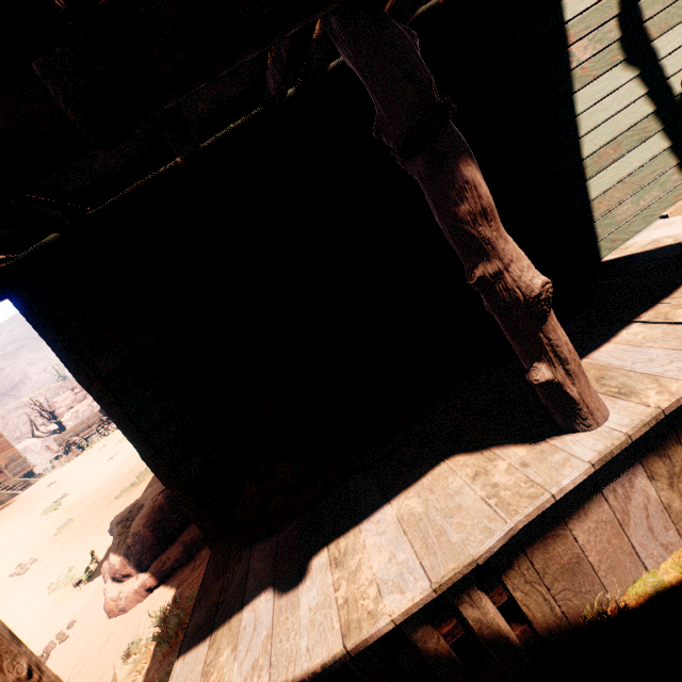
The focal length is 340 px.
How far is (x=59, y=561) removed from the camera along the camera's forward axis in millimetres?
8602

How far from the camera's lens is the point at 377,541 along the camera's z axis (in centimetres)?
212

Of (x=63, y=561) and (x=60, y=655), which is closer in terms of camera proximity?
(x=60, y=655)

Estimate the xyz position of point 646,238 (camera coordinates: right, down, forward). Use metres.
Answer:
(3.30, -1.11, 3.68)

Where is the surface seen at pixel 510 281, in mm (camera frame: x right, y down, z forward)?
(862, -300, 1729)

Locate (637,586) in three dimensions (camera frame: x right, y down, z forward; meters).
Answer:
(1.68, 1.39, 1.93)

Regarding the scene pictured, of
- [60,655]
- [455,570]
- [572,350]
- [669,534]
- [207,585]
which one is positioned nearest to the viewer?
[455,570]

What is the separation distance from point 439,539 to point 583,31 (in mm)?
5069

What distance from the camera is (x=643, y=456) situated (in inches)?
74.1

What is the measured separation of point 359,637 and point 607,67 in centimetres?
553

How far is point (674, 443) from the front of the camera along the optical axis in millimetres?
1904

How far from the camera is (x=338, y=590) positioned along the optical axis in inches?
76.9

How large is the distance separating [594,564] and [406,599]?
1107mm

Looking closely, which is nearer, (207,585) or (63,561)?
(207,585)

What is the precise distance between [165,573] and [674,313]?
7287 mm

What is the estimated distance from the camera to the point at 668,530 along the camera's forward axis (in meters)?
1.95

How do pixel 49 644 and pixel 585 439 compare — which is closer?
pixel 585 439

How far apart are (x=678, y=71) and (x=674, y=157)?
91 centimetres

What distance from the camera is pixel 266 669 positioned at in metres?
1.78

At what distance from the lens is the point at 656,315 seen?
2.43 meters

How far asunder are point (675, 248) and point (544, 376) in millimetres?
2555

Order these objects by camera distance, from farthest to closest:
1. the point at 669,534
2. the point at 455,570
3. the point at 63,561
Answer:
1. the point at 63,561
2. the point at 669,534
3. the point at 455,570

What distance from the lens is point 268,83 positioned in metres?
2.58
